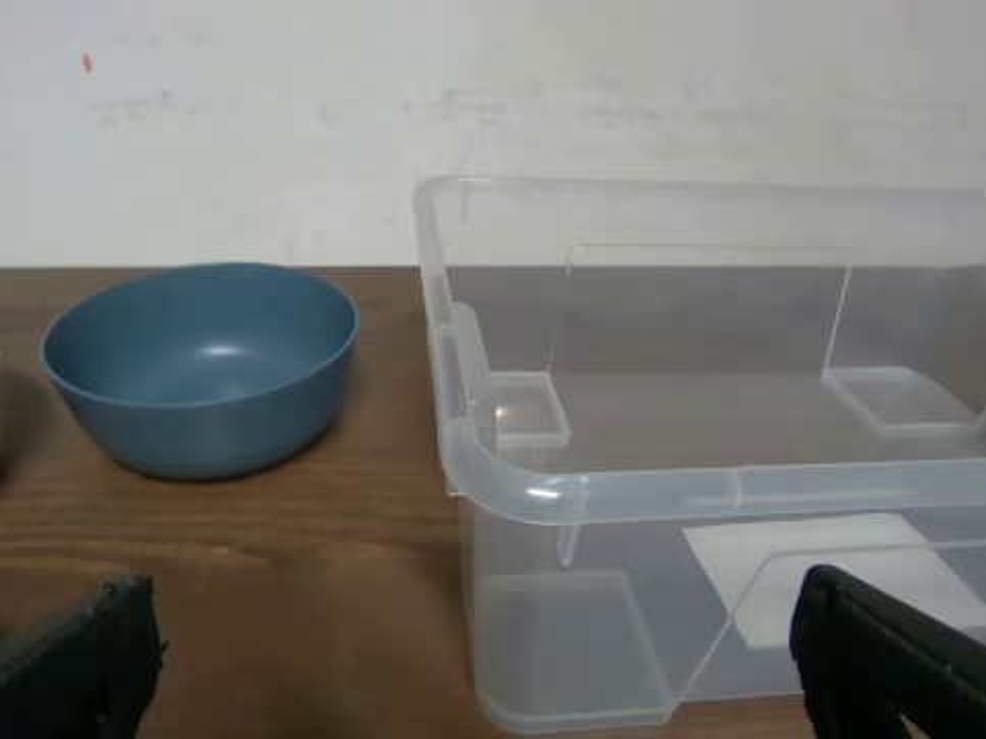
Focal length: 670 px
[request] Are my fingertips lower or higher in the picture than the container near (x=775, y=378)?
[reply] Lower
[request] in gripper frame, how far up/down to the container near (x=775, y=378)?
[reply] Down 13.7 centimeters
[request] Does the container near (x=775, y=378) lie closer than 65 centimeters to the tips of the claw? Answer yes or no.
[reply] Yes
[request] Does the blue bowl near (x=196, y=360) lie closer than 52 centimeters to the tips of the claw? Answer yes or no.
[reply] Yes
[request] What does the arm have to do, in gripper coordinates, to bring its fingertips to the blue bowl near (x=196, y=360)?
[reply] Left 17.2 centimeters, down 11.1 centimeters, forward 31.8 centimeters
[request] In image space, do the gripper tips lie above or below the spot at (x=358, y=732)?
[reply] Above
